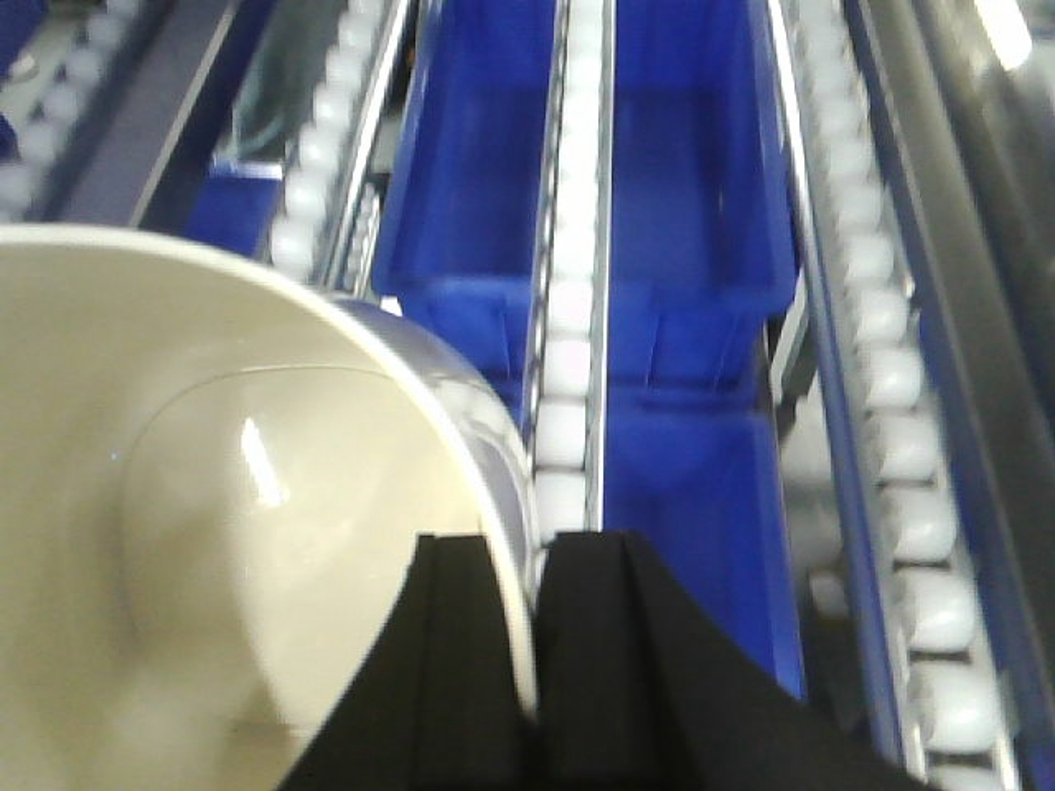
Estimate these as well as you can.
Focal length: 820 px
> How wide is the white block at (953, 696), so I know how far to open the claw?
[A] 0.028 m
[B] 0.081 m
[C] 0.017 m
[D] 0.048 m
[A] 0.028 m
